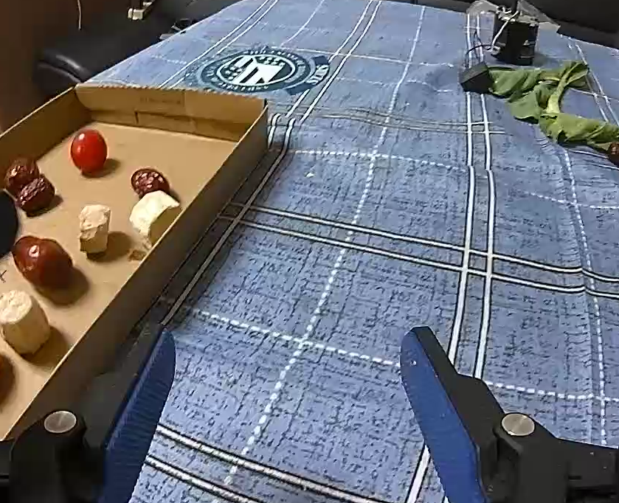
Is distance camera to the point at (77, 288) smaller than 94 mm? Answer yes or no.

No

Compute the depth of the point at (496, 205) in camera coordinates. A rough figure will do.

282 mm

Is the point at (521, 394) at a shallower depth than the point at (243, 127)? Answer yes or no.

Yes

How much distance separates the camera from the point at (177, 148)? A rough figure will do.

337 mm

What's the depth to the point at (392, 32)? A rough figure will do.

545 mm

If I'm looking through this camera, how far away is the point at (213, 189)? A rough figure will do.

258 mm

